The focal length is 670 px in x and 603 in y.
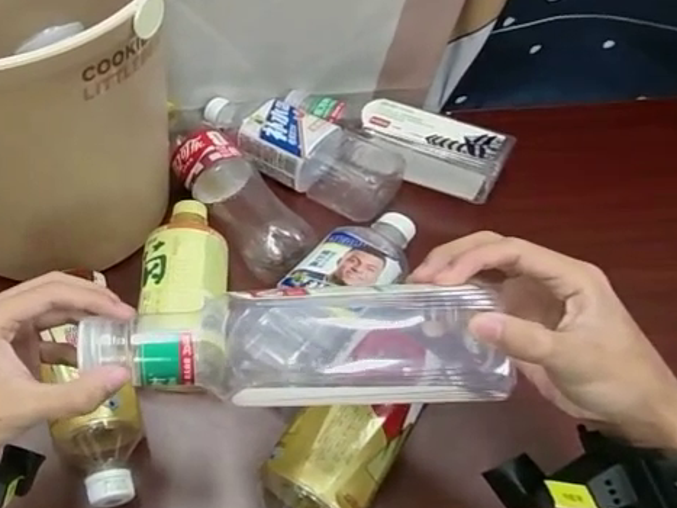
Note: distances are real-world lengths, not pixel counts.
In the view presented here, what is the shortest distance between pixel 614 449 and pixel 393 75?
0.435m

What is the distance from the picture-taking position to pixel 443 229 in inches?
26.03

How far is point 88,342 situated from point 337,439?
0.189 m

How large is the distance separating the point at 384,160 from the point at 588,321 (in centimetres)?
29.0

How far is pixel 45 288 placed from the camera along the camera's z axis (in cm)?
32.0

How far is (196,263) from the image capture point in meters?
0.520

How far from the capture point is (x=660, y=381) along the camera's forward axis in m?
0.370

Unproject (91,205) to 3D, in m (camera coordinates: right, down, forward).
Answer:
(-0.182, -0.039, 0.485)

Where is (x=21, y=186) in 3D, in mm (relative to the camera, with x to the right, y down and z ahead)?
(-217, -50, 433)

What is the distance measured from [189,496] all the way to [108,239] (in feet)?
0.728

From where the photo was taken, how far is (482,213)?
0.677 m

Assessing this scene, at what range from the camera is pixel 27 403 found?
0.993ft

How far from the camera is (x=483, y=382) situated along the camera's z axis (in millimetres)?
387

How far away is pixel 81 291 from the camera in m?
0.326

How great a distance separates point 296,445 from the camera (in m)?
0.455

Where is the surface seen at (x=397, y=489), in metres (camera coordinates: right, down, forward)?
(0.033, 0.175, 0.513)
